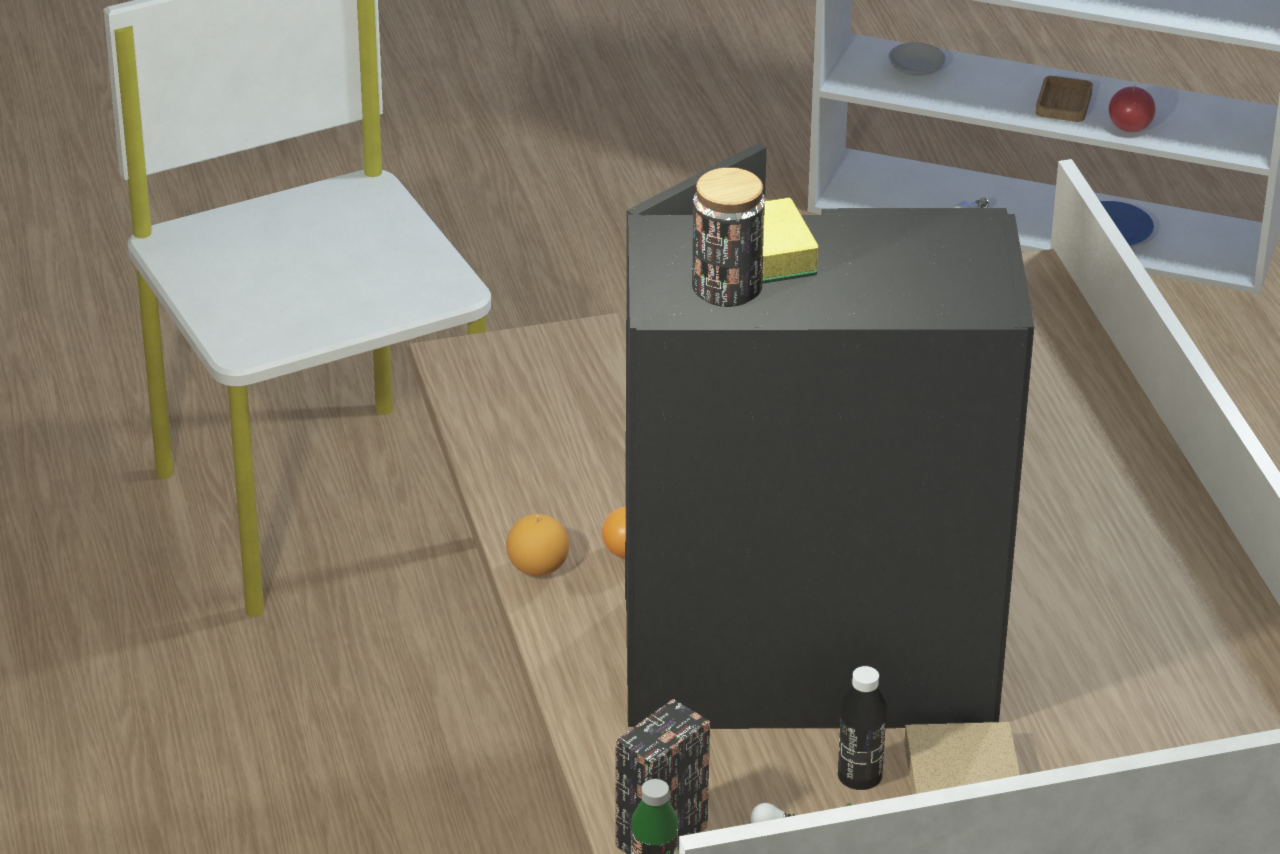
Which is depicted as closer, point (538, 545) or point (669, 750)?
point (669, 750)

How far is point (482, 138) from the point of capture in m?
6.450

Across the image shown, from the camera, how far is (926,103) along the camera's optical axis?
608.0cm

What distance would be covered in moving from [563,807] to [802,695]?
880mm

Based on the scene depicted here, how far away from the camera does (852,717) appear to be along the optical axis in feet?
13.552

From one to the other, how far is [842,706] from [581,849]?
92.9 centimetres

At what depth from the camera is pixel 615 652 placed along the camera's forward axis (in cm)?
438.9

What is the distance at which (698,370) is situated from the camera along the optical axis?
3.955 metres

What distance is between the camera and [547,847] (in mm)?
4979

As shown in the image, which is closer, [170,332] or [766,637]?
[766,637]

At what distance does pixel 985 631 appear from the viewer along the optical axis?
13.747 ft

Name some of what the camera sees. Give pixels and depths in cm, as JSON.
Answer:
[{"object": "jar", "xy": [728, 237], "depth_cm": 389.4}, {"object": "bottle", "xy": [654, 821], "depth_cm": 397.1}]

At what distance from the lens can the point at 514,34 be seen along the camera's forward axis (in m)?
6.743

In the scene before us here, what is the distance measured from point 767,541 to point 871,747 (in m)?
0.277

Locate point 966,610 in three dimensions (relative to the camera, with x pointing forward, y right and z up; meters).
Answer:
(4.170, 0.383, -0.215)

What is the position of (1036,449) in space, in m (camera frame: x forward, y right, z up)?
(4.723, 0.527, -0.030)

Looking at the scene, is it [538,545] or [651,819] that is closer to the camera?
[651,819]

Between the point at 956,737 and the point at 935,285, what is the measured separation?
57.6 centimetres
